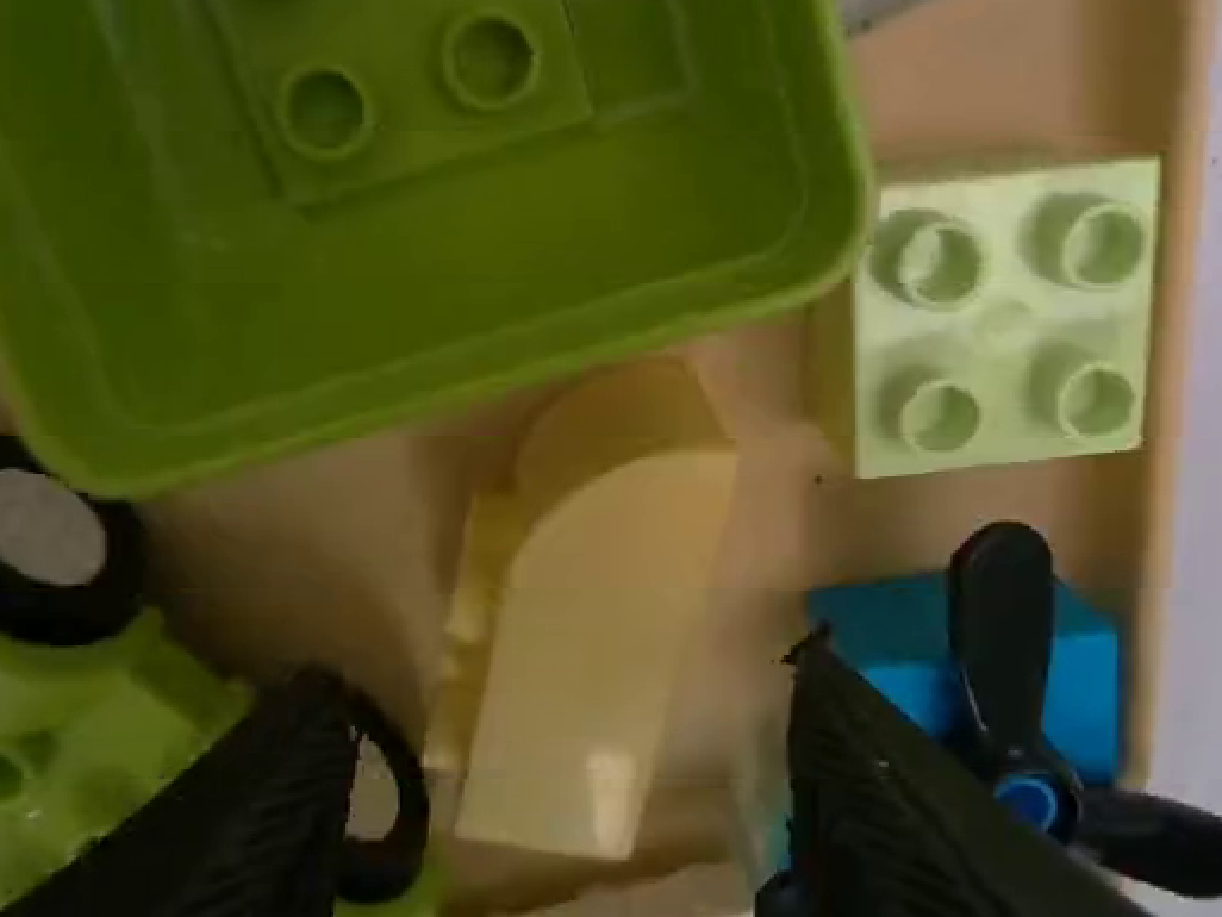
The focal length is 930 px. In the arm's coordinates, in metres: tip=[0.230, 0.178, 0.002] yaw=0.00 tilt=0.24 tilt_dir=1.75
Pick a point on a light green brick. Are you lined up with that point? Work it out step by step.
Light green brick: at (1008, 313)
Going straight down, the gripper lands at: (570, 706)
Offset right in the image ≈ 0.045 m
Offset up in the image ≈ 0.039 m
Image right, in the arm's axes = (cos(yaw), sin(yaw)) = (cos(0.00), sin(0.00)) = (1.000, 0.000)
Image up, in the arm's axes = (-sin(yaw), cos(yaw)) = (0.000, 1.000)
Move = offset right × image right + offset up × image up = 0.045 × (1.000, 0.000) + 0.039 × (0.000, 1.000) = (0.045, 0.039) m
New position = tip + move = (0.230, 0.178) + (0.045, 0.039) = (0.275, 0.217) m
Distance to move = √(0.045² + 0.039²) = 0.060 m
Lined up (within 0.02 m)? 0.060 ≥ 0.02, so no
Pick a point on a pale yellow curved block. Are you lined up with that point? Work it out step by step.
Pale yellow curved block: at (599, 649)
Going straight down, the gripper lands at: (570, 706)
Offset right in the image ≈ 0.003 m
Offset up in the image ≈ 0.007 m
Image right, in the arm's axes = (cos(yaw), sin(yaw)) = (cos(0.00), sin(0.00)) = (1.000, 0.000)
Image up, in the arm's axes = (-sin(yaw), cos(yaw)) = (0.000, 1.000)
Move = offset right × image right + offset up × image up = 0.003 × (1.000, 0.000) + 0.007 × (0.000, 1.000) = (0.003, 0.007) m
New position = tip + move = (0.230, 0.178) + (0.003, 0.007) = (0.233, 0.185) m
Distance to move = √(0.003² + 0.007²) = 0.008 m
Lined up (within 0.02 m)? 0.008 < 0.02, so yes
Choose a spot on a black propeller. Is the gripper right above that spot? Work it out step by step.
Black propeller: at (1008, 694)
Going straight down, the gripper lands at: (570, 706)
Offset right in the image ≈ 0.049 m
Offset up in the image ≈ -0.004 m
Image right, in the arm's axes = (cos(yaw), sin(yaw)) = (cos(0.00), sin(0.00)) = (1.000, 0.000)
Image up, in the arm's axes = (-sin(yaw), cos(yaw)) = (0.000, 1.000)
Move = offset right × image right + offset up × image up = 0.049 × (1.000, 0.000) + (-0.004) × (0.000, 1.000) = (0.049, -0.004) m
New position = tip + move = (0.230, 0.178) + (0.049, -0.004) = (0.279, 0.174) m
Distance to move = √(0.049² + (-0.004)²) = 0.049 m
Lined up (within 0.02 m)? 0.049 ≥ 0.02, so no
